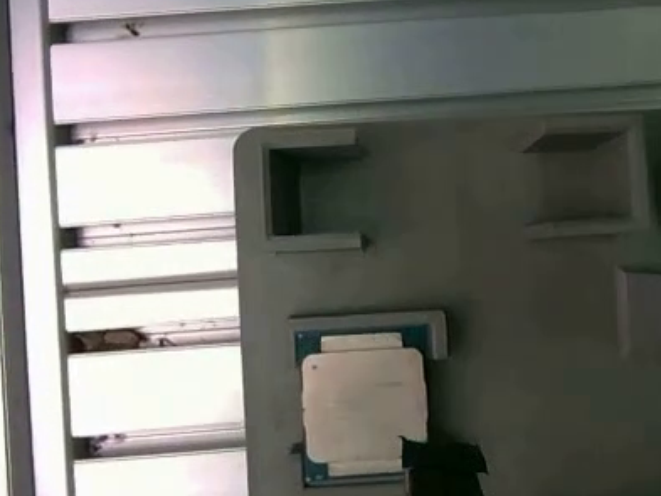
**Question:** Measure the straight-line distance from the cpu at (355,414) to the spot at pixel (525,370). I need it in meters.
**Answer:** 0.07m

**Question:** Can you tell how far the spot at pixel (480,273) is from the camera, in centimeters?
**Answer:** 25cm

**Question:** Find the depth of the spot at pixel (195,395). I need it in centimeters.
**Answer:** 26cm

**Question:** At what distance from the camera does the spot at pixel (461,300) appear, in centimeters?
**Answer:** 25cm

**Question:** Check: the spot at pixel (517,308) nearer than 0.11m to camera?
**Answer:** No

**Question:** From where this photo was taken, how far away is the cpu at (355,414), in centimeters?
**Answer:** 24cm

